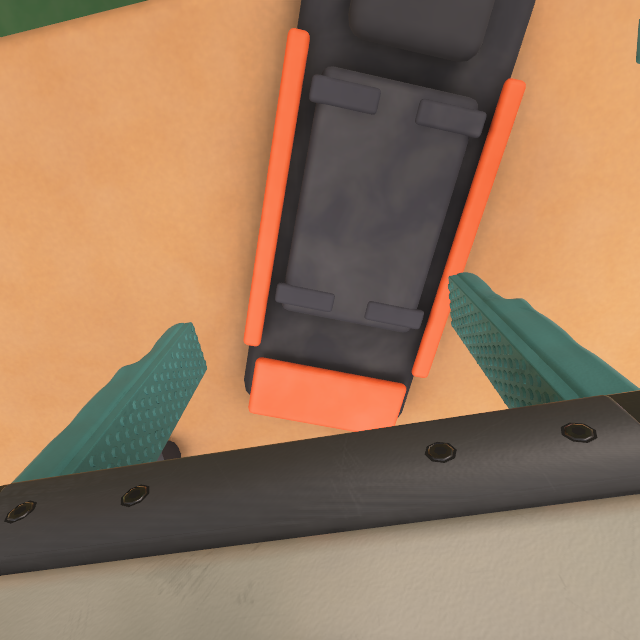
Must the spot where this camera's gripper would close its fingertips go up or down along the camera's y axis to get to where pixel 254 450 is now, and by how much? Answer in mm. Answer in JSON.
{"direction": "down", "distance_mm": 21}

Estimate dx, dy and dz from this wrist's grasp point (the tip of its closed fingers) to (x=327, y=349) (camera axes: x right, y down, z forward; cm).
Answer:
(0.6, 2.3, 17.4)

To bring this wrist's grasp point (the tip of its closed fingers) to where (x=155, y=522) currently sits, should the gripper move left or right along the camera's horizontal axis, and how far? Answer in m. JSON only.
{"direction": "left", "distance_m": 0.026}

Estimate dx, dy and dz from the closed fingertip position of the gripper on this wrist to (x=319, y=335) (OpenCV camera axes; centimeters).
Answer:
(-0.1, 1.1, 16.9)

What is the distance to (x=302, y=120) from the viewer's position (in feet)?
0.96

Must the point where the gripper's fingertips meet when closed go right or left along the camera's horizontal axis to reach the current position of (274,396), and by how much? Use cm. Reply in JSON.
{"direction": "left", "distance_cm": 4.0}

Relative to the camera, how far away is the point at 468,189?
31.0 centimetres

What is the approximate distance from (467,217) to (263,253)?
148mm

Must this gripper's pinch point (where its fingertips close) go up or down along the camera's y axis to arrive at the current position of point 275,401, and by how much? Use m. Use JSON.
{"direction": "down", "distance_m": 0.068}

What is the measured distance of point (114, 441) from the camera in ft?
0.38

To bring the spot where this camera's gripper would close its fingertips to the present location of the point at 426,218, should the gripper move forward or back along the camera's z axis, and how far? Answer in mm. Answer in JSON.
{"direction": "forward", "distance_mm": 114}

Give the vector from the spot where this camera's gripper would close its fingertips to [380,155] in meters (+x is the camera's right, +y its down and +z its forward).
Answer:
(0.040, -0.112, 0.099)

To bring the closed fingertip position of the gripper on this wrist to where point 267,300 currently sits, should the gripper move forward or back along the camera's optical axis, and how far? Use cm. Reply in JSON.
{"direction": "forward", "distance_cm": 14.4}

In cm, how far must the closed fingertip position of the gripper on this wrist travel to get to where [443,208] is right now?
16.2

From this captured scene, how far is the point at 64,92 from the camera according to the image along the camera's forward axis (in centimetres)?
31.7

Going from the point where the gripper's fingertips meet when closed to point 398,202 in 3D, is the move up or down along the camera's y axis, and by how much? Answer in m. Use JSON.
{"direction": "up", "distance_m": 0.084}

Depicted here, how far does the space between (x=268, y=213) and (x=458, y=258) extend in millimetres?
141

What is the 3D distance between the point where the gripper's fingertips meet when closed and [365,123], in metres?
0.16

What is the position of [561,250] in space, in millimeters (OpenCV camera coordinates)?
(201, -58, 354)

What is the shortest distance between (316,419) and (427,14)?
0.30 m
